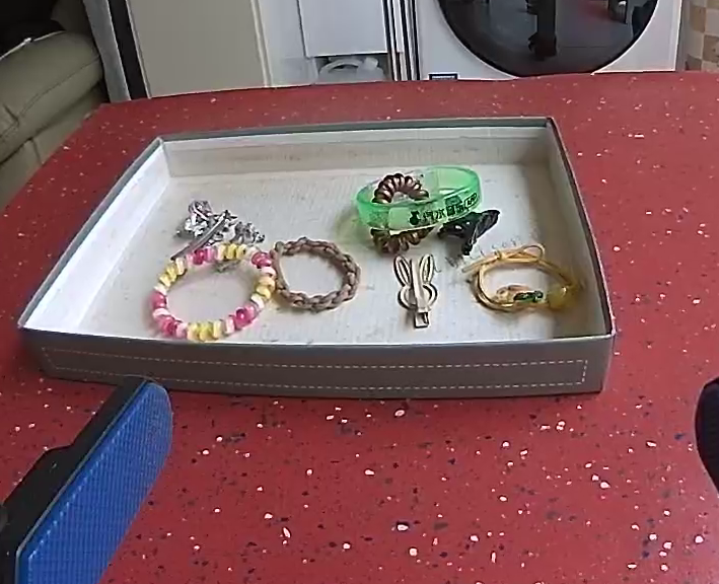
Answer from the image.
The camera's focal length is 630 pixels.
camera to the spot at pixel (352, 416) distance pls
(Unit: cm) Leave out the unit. 27.9
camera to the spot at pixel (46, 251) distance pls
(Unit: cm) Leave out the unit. 41.7
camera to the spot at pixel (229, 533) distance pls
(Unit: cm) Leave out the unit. 23.8
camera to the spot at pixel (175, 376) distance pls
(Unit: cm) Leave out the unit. 29.1
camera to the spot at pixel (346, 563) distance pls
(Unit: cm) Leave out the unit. 22.4
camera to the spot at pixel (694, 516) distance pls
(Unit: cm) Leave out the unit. 21.0
